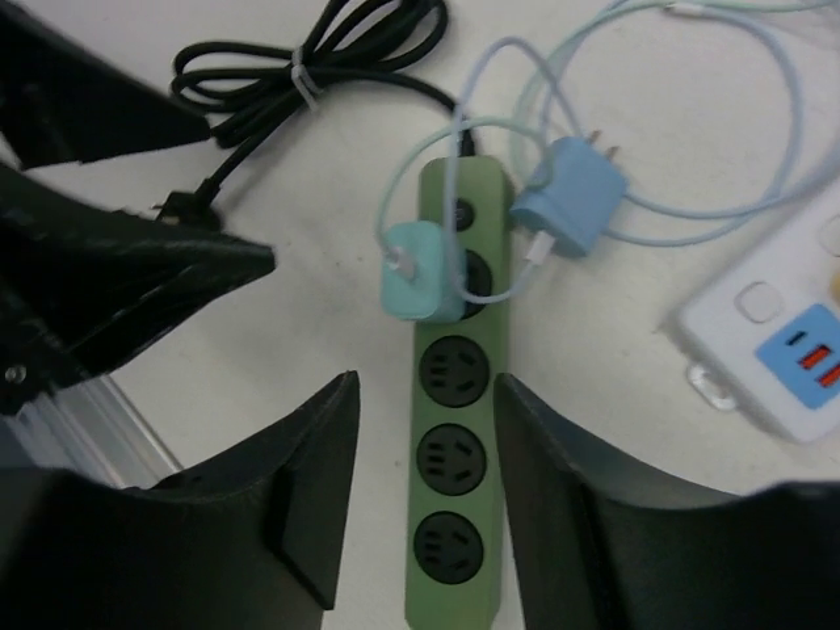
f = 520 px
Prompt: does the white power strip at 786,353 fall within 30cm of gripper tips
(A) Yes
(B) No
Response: (A) Yes

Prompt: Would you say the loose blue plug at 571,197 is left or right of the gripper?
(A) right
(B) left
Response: (A) right

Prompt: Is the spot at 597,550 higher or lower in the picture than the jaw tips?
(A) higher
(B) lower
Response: (B) lower

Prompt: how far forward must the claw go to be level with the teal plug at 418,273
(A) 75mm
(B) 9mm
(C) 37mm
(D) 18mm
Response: (A) 75mm

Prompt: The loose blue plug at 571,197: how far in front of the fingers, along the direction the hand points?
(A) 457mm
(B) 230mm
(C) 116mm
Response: (C) 116mm

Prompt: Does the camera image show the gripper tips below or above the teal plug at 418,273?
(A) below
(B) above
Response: (A) below

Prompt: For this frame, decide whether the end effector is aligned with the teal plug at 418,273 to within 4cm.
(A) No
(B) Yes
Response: (B) Yes

